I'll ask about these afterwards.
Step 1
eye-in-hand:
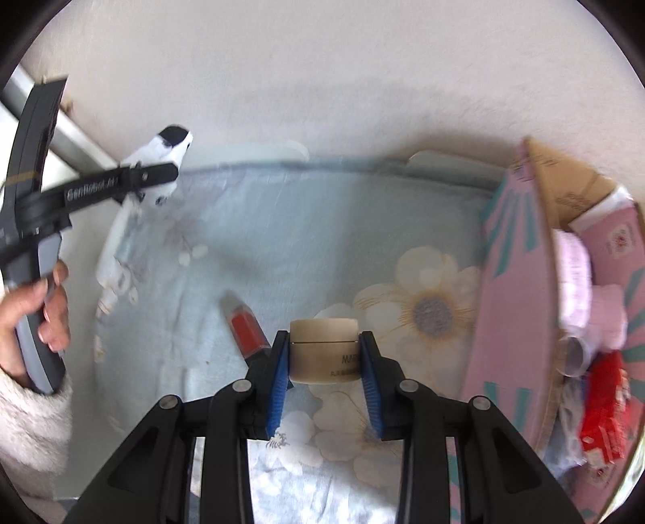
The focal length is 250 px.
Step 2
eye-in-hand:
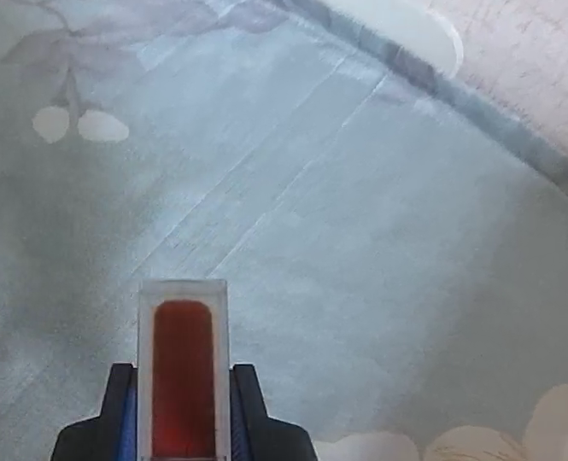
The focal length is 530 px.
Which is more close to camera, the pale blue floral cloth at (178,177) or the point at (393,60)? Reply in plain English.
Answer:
Going with the pale blue floral cloth at (178,177).
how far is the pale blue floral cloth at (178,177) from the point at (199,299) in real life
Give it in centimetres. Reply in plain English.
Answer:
Roughly 9.5 cm.
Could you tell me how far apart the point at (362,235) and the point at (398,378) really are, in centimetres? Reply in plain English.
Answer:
Just about 5.5 cm.
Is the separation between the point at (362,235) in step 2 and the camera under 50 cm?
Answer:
yes
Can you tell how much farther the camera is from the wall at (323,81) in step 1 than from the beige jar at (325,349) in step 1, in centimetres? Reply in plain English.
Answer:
By about 4.1 cm.
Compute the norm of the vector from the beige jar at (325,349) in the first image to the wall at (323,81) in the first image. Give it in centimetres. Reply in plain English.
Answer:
Just about 18.2 cm.
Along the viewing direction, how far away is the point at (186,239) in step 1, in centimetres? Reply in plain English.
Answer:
Close to 27.3 cm.
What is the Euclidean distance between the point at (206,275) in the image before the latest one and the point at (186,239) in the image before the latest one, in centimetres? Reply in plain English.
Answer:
I'd say 6.5 cm.
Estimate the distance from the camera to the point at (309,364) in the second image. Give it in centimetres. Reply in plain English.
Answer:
Depth: 17.5 cm.
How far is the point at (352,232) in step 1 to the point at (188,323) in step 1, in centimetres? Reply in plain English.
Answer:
approx 19.4 cm
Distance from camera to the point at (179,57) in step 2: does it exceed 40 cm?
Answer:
no
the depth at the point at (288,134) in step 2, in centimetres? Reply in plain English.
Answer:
Its depth is about 21.4 cm.
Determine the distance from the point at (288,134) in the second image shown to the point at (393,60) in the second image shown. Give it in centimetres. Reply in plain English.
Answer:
Just about 7.1 cm.
